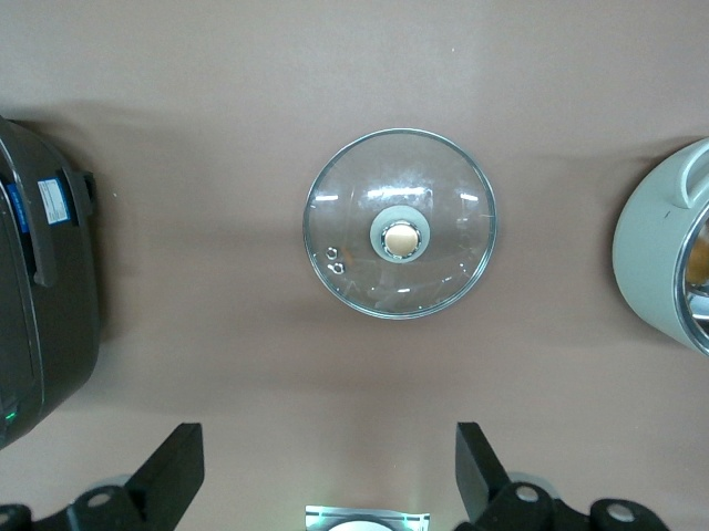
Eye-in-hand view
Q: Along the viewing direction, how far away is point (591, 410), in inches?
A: 24.0 inches
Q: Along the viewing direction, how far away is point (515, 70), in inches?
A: 19.0 inches
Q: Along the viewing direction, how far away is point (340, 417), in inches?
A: 24.5 inches
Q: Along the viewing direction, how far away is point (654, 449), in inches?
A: 24.6 inches
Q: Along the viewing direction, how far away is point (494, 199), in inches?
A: 20.6 inches
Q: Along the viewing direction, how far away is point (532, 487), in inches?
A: 4.2 inches
